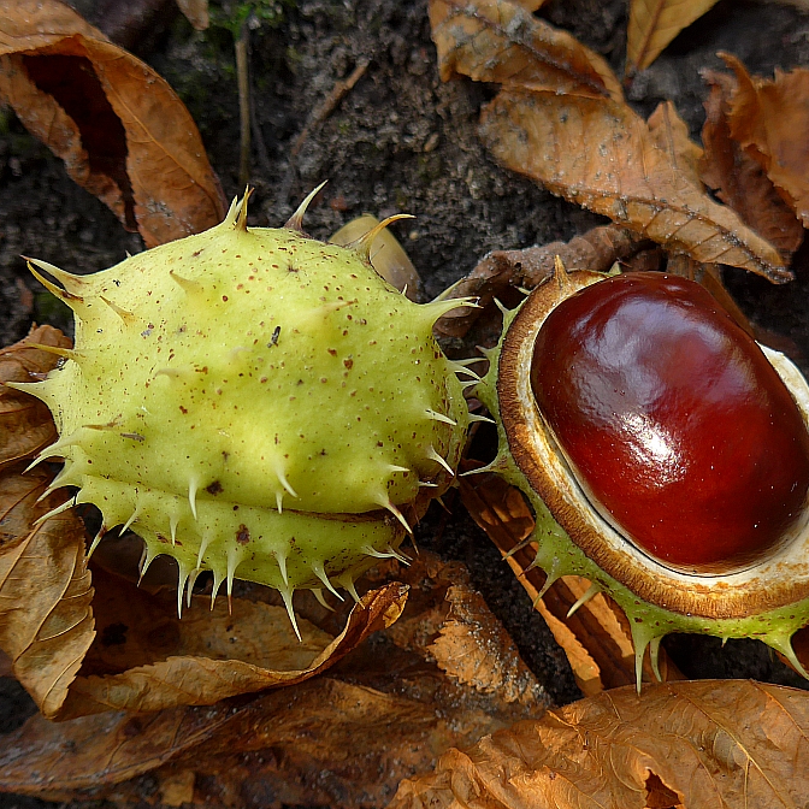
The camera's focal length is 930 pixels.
pixel (459, 93) vs the horse chestnut seed at (673, 420), which is further away
Answer in JSON.
Answer:
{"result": "pixel (459, 93)"}
Tell me if the crumpled leaf at (278, 728) is nearer to the camera than 6 centimeters. Answer in JSON.
Answer:
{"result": false}
Who's closer to the camera, the speckled chestnut shell at (656, 585) or the spiky green husk at (254, 406)? Answer in JSON.
Answer:
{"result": "spiky green husk"}
I want to know how far the speckled chestnut shell at (656, 585) is from the horse chestnut seed at (673, 420). In cm, please. Answer in JSON.
Answer:
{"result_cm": 2.4}
